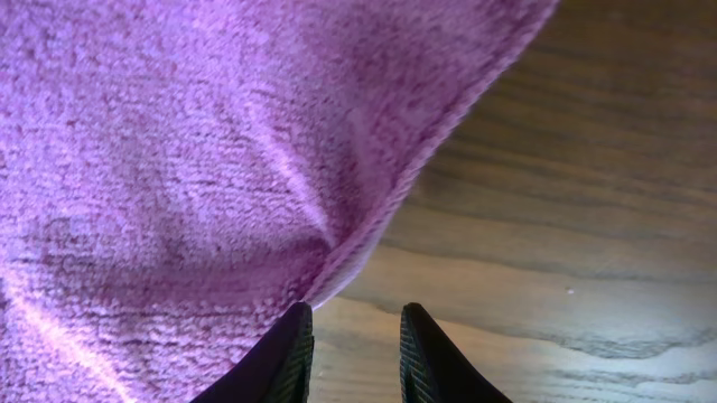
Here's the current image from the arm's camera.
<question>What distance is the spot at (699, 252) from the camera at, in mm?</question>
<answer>140mm.</answer>
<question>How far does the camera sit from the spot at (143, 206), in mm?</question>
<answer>115mm.</answer>
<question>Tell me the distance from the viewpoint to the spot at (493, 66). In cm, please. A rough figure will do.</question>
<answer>11cm.</answer>
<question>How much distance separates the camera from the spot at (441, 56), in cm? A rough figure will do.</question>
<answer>11cm.</answer>
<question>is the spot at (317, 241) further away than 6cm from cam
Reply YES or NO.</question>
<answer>YES.</answer>
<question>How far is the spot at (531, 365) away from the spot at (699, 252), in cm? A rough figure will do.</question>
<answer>8cm.</answer>
